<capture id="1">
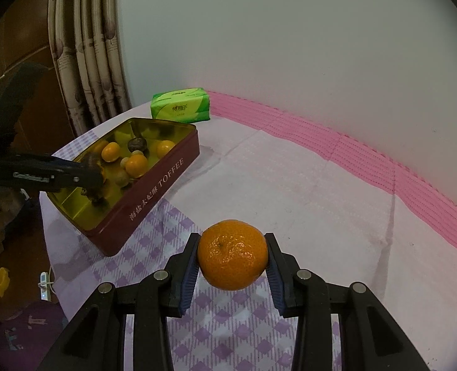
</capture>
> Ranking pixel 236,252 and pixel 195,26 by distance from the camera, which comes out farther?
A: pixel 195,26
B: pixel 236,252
A
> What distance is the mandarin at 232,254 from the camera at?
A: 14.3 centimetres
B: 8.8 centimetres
B
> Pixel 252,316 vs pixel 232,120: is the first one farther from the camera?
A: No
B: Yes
A
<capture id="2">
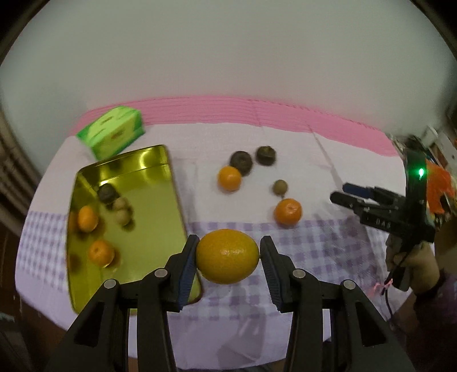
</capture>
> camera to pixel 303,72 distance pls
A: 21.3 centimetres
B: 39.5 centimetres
B
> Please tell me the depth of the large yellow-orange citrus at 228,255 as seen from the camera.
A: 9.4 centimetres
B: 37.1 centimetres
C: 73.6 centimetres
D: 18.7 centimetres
A
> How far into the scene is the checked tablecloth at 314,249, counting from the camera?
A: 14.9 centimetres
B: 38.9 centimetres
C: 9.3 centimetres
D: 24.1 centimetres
D
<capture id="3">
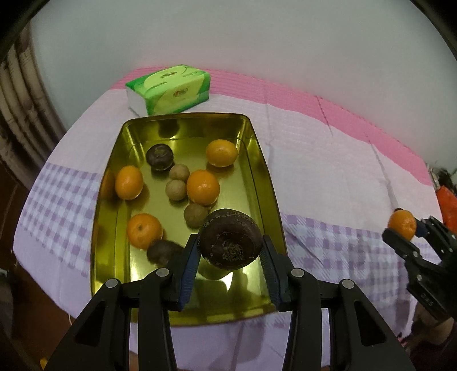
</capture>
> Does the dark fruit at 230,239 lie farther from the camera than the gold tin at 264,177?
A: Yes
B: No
B
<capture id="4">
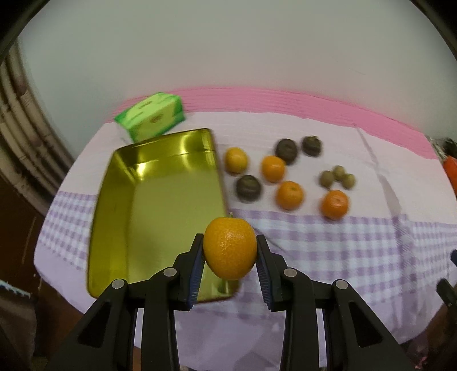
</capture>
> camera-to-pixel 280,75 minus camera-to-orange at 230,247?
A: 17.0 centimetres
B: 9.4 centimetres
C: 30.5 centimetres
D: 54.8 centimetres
C
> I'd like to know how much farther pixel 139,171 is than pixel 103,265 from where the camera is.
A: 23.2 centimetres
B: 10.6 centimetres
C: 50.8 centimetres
B
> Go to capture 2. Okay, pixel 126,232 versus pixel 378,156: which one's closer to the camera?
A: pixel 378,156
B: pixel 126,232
B
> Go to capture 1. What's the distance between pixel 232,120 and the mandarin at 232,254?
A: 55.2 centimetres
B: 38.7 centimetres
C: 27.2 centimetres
B
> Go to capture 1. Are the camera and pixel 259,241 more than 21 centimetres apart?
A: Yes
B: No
B
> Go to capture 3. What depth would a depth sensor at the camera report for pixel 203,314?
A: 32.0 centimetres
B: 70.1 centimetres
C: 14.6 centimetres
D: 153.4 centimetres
C
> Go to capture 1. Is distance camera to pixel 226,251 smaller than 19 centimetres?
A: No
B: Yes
B
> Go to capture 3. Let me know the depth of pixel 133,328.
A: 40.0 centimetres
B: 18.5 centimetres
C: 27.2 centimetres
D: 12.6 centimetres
D
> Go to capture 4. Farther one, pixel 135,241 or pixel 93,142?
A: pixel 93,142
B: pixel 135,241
A
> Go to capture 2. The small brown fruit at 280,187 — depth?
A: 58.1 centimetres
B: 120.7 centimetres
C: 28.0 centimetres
C
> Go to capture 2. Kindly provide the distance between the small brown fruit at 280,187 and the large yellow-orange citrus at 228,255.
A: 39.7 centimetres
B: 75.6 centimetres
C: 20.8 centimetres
C
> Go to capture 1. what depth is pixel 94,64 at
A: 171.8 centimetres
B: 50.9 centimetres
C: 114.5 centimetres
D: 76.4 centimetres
D
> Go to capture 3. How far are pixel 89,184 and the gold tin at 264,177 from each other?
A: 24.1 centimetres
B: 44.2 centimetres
A
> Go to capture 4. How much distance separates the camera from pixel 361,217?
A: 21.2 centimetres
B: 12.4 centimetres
A
